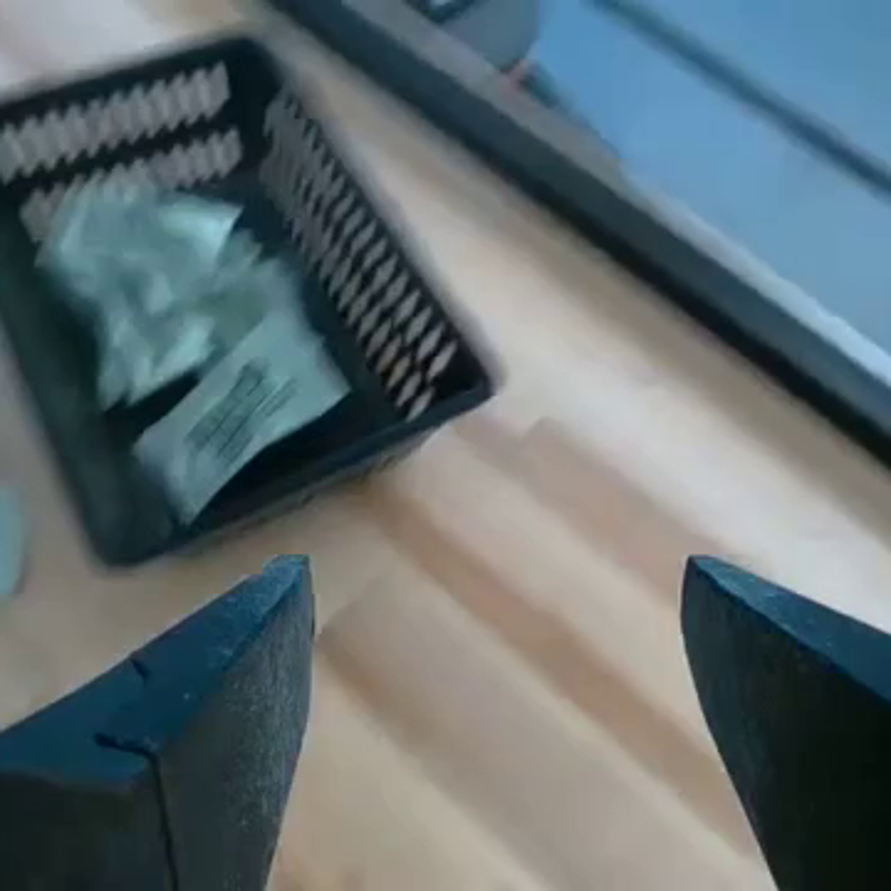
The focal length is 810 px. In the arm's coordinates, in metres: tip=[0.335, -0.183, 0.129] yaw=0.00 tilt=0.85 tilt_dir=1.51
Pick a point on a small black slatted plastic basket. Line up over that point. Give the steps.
Small black slatted plastic basket: pixel (191, 120)
Spot straight below the gripper: (438, 734)
Offset right in the picture ≈ -0.088 m
Offset up in the picture ≈ 0.192 m
Picture right, in the arm's axes = (cos(yaw), sin(yaw)) = (cos(0.00), sin(0.00)) = (1.000, 0.000)
Picture up, in the arm's axes = (-sin(yaw), cos(yaw)) = (0.000, 1.000)
Move = offset right * picture right + offset up * picture up = -0.088 * (1.000, 0.000) + 0.192 * (0.000, 1.000) = (-0.088, 0.192) m
New position = tip + move = (0.335, -0.183) + (-0.088, 0.192) = (0.247, 0.009) m
Length of the move = sqrt((-0.088)^2 + 0.192^2) = 0.211 m
Lined up before the move (within 0.02 m)? 0.211 >= 0.02, so no
